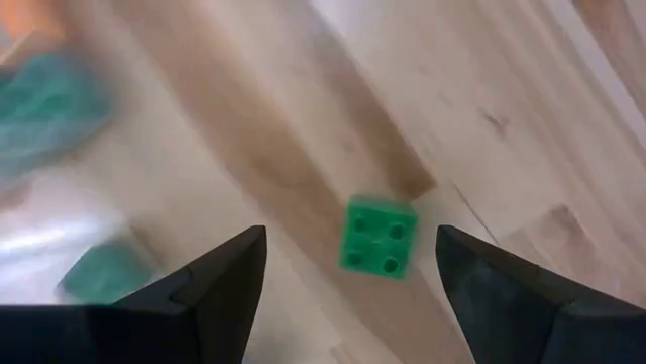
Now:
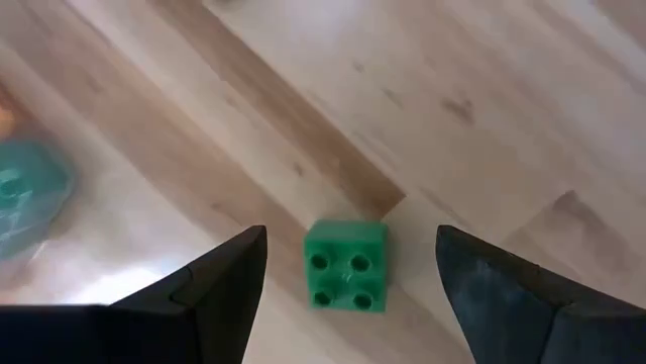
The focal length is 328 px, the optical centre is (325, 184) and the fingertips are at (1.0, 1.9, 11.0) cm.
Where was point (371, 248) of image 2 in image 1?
[408, 220]
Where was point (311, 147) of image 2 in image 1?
[365, 129]
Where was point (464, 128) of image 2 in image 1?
[496, 140]
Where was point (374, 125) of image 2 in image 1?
[425, 122]
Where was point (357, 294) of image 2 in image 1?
[387, 259]
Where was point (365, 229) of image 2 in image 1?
[399, 207]
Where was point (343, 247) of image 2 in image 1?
[384, 215]
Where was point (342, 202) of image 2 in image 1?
[380, 182]
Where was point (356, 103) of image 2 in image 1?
[414, 100]
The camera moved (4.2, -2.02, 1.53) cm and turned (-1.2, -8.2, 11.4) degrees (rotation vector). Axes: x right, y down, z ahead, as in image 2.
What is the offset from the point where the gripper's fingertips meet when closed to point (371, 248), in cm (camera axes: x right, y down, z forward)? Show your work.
Match in image 1: (408, 220)
Lens distortion: small
Corrected for the turn = (408, 220) rotated by (1.2, 8.2, -11.4) degrees = (465, 192)
Shift in x = 465 - 371 = 94 px
Pixels from centre = 465 - 325 = 140 px
Depth = (focal length · move right - pixels from centre · move ahead) / shift = (328 · 4.2 - 140 · 1.53) / 94 = (1377.6 - 214.2) / 94 = 1163.4 / 94 = 12.4 cm
Right of the camera = (x - centre x) · depth / focal length = (371 - 325) · 12.4 / 328 = 1.7 cm
Down from the camera = (y - centre y) · depth / focal length = (248 - 184) · 12.4 / 328 = 2.4 cm
From the fingertips = (right, down, depth) - fingertips = (1.7, 2.4, 12.4) - (1.0, 1.9, 11.0) = (0.7, 0.5, 1.4) cm
Would the fingertips close on that exact spot? maybe
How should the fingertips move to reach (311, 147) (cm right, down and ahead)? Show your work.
Match in image 1: (365, 129)
Lens distortion: small
Corrected for the turn = (365, 129) rotated by (1.2, 8.2, -11.4) degrees = (401, 109)
Shift in x = 401 - 311 = 90 px
Pixels from centre = 401 - 325 = 76 px
Depth = (focal length · move right - pixels from centre · move ahead) / shift = (328 · 4.2 - 76 · 1.53) / 90 = (1377.6 - 116.28) / 90 = 1261.32 / 90 = 14.0 cm
Right of the camera = (x - centre x) · depth / focal length = (311 - 325) · 14.0 / 328 = -0.6 cm
Down from the camera = (y - centre y) · depth / focal length = (147 - 184) · 14.0 / 328 = -1.6 cm
From the fingertips = (right, down, depth) - fingertips = (-0.6, -1.6, 14.0) - (1.0, 1.9, 11.0) = (-1.6, -3.5, 3.0) cm
Would the fingertips close on that exact spot? no
